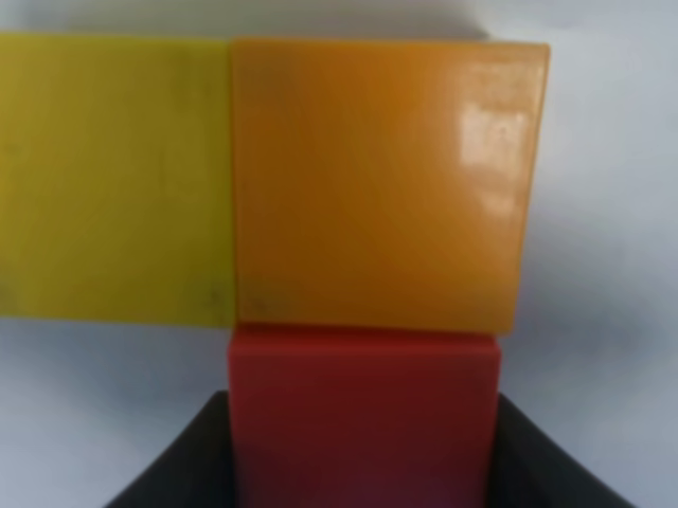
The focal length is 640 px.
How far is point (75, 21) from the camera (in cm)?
11.9
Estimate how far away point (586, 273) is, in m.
0.135
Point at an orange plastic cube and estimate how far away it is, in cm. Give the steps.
Position in the image: (385, 153)
Opposite edges: (234, 181), (529, 188)
Size in the image = sqrt((529 - 234)**2 + (188 - 181)**2) = 295 px
Real size ~ 4.2 cm
Distance = focal length * real size / size in the image = 640 * 4.2 / 295 = 9.1 cm
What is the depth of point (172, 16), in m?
0.118
